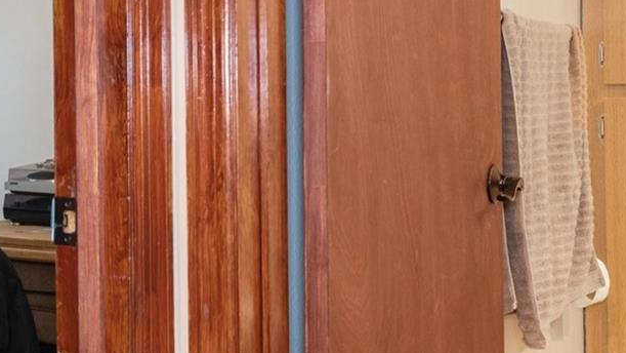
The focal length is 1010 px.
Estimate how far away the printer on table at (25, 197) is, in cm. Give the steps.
Endpoints: (28, 164), (28, 225)
True span ~ 26.7 cm
Span in pixels = 225 - 164 = 61 px
Distance from the camera = focal length * true span / span in pixels = 1010 * 26.7 / 61 = 442.1 cm
